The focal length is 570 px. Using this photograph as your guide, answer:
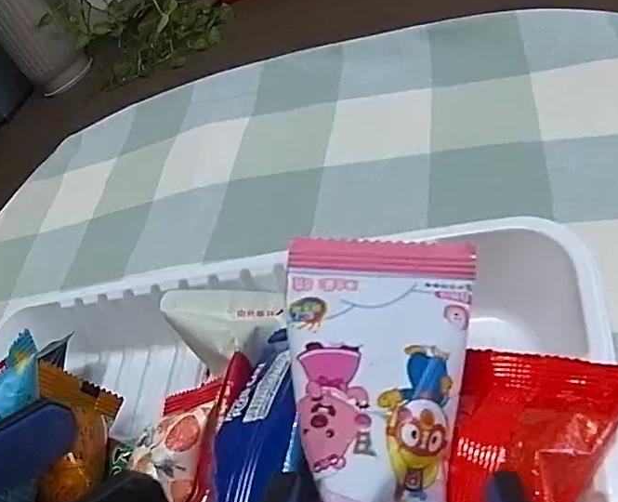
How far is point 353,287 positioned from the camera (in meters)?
0.133

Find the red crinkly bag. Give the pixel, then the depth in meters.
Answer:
(531, 442), 0.118 meters

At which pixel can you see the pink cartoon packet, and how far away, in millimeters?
[382, 442], 109 millimeters

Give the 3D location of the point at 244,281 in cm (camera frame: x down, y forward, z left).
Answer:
(1.1, 21.5, 2.4)

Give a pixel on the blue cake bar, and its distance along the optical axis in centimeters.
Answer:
[247,442], 14.2 centimeters

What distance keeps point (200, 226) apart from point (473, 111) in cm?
14.9

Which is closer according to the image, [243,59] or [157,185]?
[157,185]

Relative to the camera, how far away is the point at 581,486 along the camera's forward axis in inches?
4.53

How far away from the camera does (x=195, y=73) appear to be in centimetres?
160.8

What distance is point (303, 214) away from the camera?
269mm

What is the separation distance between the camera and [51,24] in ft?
6.127

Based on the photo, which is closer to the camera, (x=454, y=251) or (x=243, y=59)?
(x=454, y=251)

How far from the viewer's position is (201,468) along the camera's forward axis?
6.04 inches

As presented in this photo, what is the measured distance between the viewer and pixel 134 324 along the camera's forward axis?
24.5 cm

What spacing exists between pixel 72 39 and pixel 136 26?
281 millimetres

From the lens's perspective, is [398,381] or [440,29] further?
[440,29]

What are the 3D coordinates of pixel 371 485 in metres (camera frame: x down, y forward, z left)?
(0.046, 0.104, -0.012)

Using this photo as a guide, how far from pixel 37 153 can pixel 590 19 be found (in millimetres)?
1862

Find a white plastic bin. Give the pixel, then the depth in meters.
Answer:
[577,266], 0.159 meters

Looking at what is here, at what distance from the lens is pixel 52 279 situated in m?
0.322

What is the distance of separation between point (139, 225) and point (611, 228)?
24.2 centimetres
